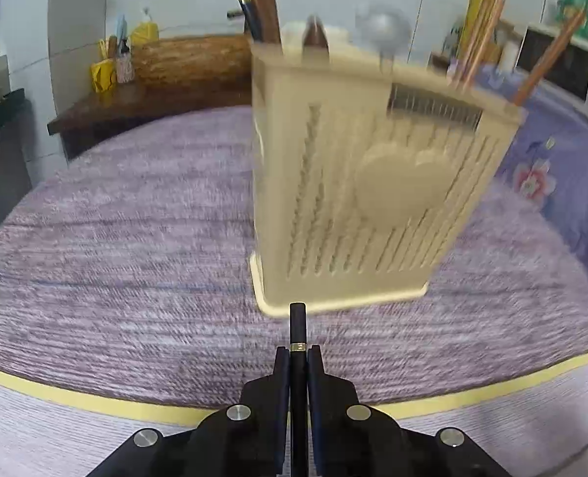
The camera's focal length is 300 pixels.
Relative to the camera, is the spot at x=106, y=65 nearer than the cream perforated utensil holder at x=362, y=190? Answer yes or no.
no
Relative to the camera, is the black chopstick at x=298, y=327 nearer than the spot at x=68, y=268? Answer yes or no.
yes
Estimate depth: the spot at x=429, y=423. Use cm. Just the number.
14.3
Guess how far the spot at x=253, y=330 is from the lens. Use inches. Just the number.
7.3
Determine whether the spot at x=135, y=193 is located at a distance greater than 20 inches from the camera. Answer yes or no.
no
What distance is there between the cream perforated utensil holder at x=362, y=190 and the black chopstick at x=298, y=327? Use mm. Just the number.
70
